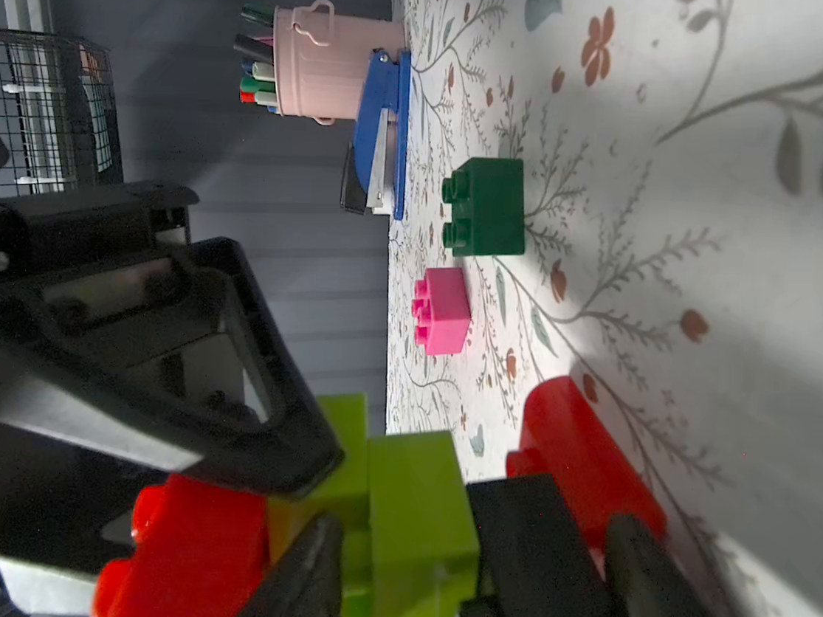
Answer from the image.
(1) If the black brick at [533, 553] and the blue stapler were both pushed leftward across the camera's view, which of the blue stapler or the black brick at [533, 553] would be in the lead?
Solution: the blue stapler
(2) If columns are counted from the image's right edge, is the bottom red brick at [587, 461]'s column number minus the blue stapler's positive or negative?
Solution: negative
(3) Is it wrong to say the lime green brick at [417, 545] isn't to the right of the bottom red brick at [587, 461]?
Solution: no
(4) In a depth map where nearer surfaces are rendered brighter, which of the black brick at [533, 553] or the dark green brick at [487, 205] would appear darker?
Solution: the dark green brick
